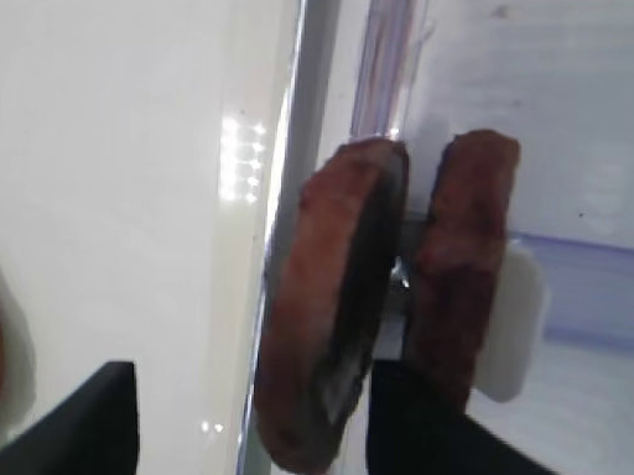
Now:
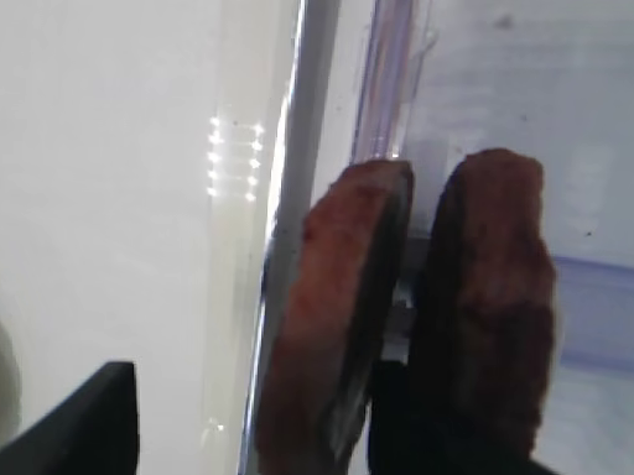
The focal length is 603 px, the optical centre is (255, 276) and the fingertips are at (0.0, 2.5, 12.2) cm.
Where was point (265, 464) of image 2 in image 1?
[263, 422]
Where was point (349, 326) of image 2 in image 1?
[340, 287]
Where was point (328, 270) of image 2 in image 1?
[321, 235]
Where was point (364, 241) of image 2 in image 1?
[355, 210]
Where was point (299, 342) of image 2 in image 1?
[293, 302]
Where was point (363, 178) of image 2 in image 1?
[356, 153]
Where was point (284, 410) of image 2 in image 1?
[279, 364]
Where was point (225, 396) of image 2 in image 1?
[227, 383]
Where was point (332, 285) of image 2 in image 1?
[324, 248]
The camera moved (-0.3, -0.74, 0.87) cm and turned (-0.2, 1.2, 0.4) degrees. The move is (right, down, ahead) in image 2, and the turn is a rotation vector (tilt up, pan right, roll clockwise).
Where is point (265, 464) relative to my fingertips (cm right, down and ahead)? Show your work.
Same point in image 1: (263, 422)
Lens distortion: small
Corrected for the turn = (263, 422) rotated by (0.2, -1.2, -0.4) degrees = (251, 420)
Shift in y = 420 − 464 = -44 px
Pixels from centre = 420 − 276 = 144 px
Depth = (focal length × move down − pixels from centre × move ahead) ÷ shift = (603 × (-0.74) − 144 × 0.87) ÷ (-44) = (-446.22 − 125.28) ÷ (-44) = -571.5 ÷ (-44) = 13.0 cm
Right of the camera = (x − centre x) × depth ÷ focal length = (265 − 255) × 13.0 ÷ 603 = 0.2 cm
Down from the camera = (y − centre y) × depth ÷ focal length = (464 − 276) × 13.0 ÷ 603 = 4.1 cm
From the fingertips = (right, down, depth) − fingertips = (0.2, 4.1, 13.0) − (0.0, 2.5, 12.2) = (0.2, 1.6, 0.8) cm
If I closed now, would that point be between the fingertips? maybe
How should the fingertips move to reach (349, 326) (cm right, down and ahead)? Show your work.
Same point in image 1: (340, 287)
Lens distortion: small
Corrected for the turn = (340, 287) rotated by (0.2, -1.2, -0.4) degrees = (327, 284)
Shift in y = 284 − 326 = -42 px
Pixels from centre = 284 − 276 = 8 px
Depth = (focal length × move down − pixels from centre × move ahead) ÷ shift = (603 × (-0.74) − 8 × 0.87) ÷ (-42) = (-446.22 − 6.96) ÷ (-42) = -453.18 ÷ (-42) = 10.8 cm
Right of the camera = (x − centre x) × depth ÷ focal length = (349 − 255) × 10.8 ÷ 603 = 1.7 cm
Down from the camera = (y − centre y) × depth ÷ focal length = (326 − 276) × 10.8 ÷ 603 = 0.9 cm
From the fingertips = (right, down, depth) − fingertips = (1.7, 0.9, 10.8) − (0.0, 2.5, 12.2) = (1.7, -1.6, -1.4) cm
If I closed now, would that point be between the fingertips? no
